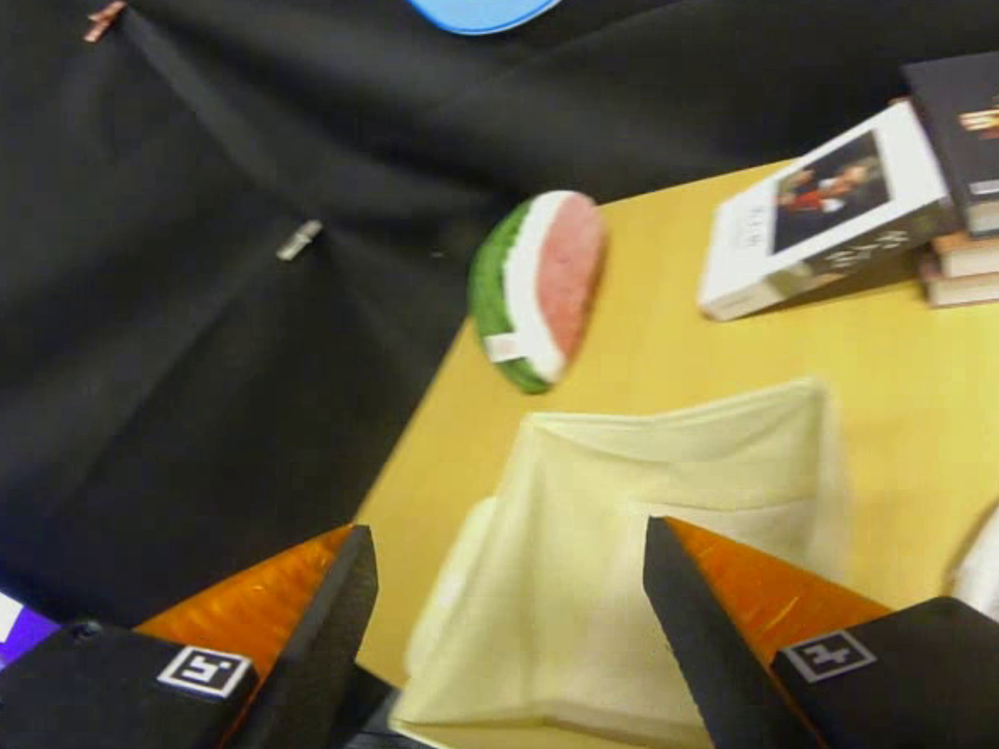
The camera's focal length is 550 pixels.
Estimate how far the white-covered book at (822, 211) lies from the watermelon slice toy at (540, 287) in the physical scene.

29.8 cm

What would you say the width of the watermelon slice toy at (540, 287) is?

13.7 cm

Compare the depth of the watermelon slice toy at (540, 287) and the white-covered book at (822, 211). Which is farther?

the watermelon slice toy

